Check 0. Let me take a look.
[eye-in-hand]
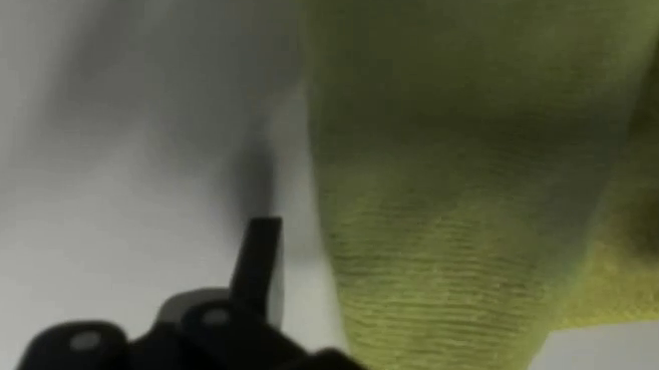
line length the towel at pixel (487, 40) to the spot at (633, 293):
74 mm
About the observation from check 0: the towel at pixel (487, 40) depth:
137 mm
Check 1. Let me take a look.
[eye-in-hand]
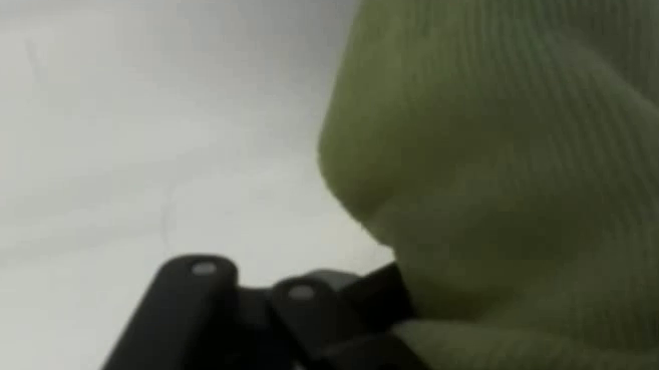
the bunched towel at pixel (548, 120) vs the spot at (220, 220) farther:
The spot at (220, 220)
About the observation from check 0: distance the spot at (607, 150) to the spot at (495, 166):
23 mm
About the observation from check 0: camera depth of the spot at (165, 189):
164 mm
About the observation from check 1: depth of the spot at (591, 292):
96 mm
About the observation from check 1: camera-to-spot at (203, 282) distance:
125 mm
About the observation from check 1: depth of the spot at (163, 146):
283 mm
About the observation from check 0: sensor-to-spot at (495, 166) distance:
150 mm
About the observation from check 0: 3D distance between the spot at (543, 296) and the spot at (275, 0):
84 mm
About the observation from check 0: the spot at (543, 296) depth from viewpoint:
159 mm
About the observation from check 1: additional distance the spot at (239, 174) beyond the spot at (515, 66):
185 mm
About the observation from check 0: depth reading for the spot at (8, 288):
175 mm
